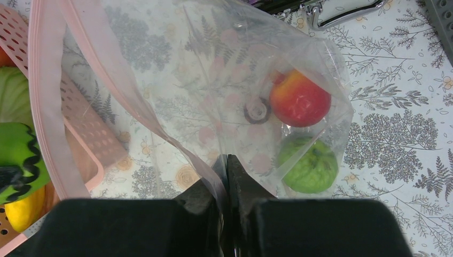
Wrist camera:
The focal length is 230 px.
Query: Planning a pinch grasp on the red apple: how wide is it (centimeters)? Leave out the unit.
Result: 7.6
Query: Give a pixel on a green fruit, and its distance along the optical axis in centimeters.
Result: (310, 168), 27.7 cm
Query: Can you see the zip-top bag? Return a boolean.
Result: true
